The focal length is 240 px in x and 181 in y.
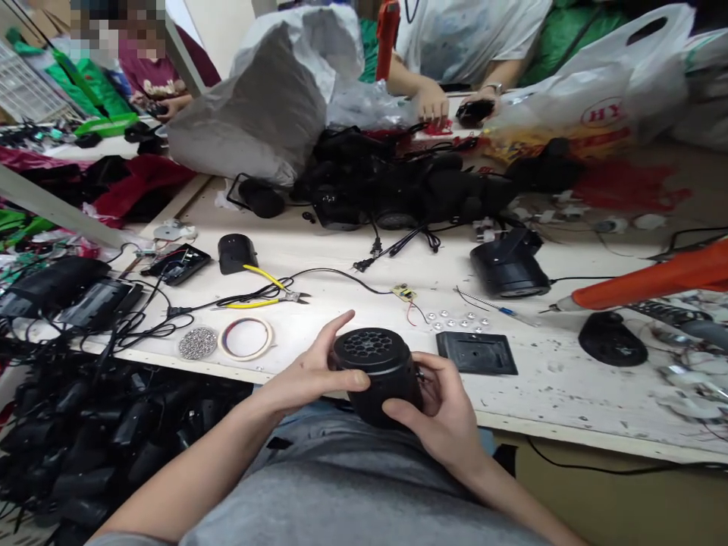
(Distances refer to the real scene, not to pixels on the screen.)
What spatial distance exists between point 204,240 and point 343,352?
0.463m

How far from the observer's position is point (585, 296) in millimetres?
334

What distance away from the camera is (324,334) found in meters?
0.280

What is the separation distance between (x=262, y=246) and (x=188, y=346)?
0.288 m

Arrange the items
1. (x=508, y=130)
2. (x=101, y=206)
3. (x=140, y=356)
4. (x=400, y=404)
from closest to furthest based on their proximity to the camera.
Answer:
(x=400, y=404) < (x=140, y=356) < (x=101, y=206) < (x=508, y=130)

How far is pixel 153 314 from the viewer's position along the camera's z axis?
363 mm

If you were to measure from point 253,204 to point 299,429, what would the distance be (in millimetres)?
562

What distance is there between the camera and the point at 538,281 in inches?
15.70

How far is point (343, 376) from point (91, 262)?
512 millimetres

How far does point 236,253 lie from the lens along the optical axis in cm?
41.7

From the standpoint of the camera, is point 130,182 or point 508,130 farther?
point 508,130

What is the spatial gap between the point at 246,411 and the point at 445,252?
1.487 feet

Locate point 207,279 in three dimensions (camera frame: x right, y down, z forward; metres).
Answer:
(-0.316, 0.016, 0.420)

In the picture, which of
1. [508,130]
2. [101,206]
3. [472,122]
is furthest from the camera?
[472,122]

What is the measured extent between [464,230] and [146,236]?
68.5 centimetres

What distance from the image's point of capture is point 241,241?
1.475 ft

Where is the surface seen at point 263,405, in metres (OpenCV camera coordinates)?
(-0.097, 0.169, 0.209)

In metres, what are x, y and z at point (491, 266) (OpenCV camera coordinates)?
(0.190, -0.013, 0.428)

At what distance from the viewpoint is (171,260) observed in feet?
1.328

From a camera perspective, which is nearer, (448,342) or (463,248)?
(448,342)

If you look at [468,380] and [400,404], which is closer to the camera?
[400,404]

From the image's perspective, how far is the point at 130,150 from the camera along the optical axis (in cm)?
70.8

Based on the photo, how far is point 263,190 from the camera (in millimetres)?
504
